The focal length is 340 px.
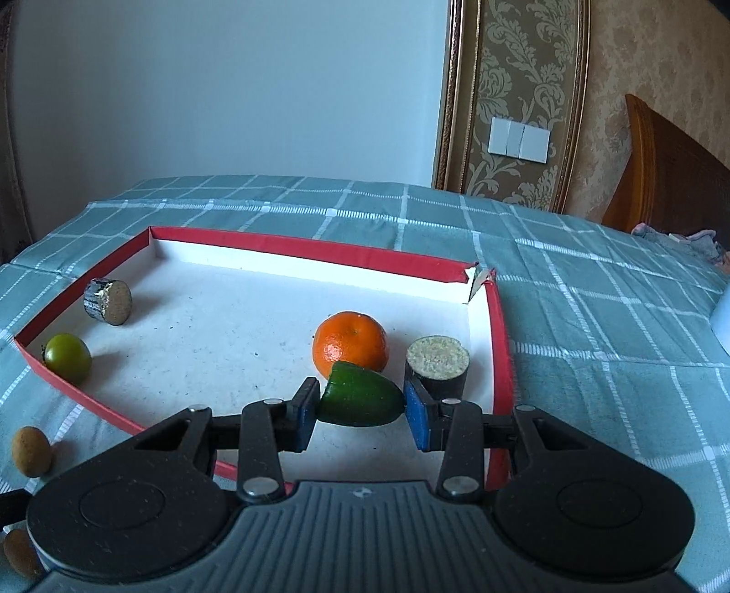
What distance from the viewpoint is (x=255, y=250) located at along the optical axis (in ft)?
0.932

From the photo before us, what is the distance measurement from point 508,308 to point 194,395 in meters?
0.249

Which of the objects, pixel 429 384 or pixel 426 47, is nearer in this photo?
pixel 429 384

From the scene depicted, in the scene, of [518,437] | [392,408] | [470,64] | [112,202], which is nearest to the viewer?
[518,437]

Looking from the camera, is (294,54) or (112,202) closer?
(112,202)

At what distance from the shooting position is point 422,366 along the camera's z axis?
0.168 meters

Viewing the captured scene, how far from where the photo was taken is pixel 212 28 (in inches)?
21.22

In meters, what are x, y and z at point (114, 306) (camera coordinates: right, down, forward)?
(-0.187, 0.002, 0.209)

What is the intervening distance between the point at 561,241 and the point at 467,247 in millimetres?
169

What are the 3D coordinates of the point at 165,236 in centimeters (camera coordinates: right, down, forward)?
(-19.4, -6.7, 29.5)

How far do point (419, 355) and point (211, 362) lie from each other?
0.426 ft

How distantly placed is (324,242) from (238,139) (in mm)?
618

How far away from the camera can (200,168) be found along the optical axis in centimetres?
73.6

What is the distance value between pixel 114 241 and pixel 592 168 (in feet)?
3.815

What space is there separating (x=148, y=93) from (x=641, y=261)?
3.577ft

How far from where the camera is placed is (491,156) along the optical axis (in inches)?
28.35

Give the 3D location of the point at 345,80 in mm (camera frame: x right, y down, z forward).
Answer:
(-38, -509, 660)

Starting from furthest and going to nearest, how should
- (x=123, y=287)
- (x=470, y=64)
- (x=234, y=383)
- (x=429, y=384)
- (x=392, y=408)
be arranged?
(x=470, y=64) > (x=123, y=287) > (x=234, y=383) > (x=429, y=384) > (x=392, y=408)

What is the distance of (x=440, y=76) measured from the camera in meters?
0.665

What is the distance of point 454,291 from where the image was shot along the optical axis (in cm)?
26.6

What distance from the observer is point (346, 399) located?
0.412 ft

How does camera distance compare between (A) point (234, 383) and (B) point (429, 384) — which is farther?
(A) point (234, 383)

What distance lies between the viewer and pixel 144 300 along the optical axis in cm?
24.6
